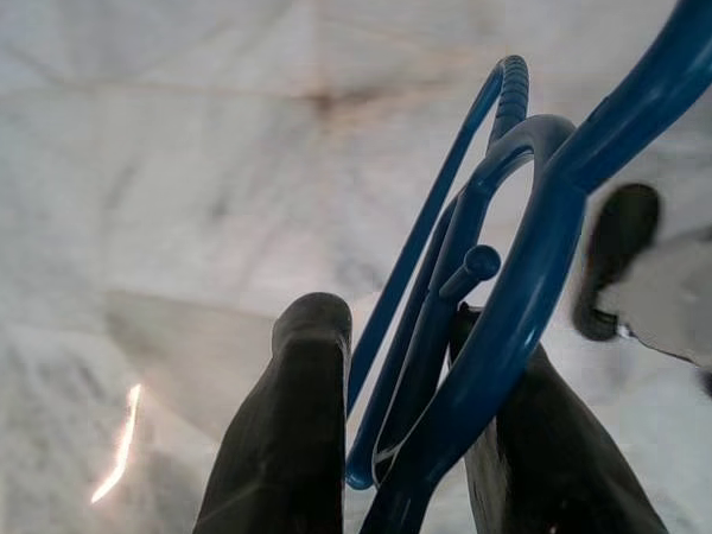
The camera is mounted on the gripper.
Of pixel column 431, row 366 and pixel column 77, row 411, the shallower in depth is pixel column 431, row 366.
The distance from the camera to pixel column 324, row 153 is 0.639 m.
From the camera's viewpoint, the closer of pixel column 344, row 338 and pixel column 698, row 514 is pixel column 344, row 338.
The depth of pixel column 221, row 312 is 0.737 m.
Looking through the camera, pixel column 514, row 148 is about 0.096 m away.
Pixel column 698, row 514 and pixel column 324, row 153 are 0.699 m apart.
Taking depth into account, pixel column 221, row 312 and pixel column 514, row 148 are 0.689 m apart.
